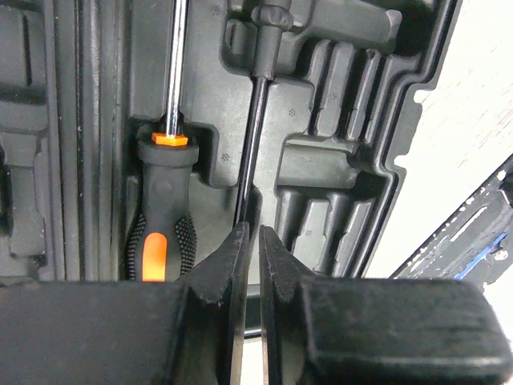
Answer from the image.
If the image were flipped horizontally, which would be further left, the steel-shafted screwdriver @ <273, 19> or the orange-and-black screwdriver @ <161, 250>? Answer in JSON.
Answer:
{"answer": "the steel-shafted screwdriver"}
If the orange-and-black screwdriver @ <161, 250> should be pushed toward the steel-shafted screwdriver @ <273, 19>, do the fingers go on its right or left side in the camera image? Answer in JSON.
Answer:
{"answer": "left"}
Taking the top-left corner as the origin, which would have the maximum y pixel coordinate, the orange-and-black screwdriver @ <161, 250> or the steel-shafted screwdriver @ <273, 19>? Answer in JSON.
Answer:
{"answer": "the orange-and-black screwdriver"}
